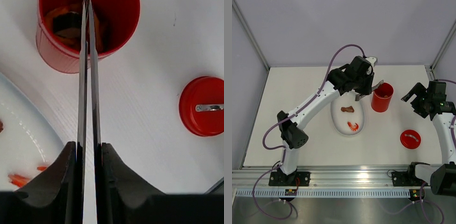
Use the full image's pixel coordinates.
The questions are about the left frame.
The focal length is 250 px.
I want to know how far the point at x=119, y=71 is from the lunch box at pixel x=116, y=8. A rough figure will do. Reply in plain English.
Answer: I'd say 5 inches.
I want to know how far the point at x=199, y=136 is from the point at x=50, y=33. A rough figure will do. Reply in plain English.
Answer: I'd say 13 inches.
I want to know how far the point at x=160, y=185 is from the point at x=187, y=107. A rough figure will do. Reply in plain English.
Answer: I'd say 6 inches.
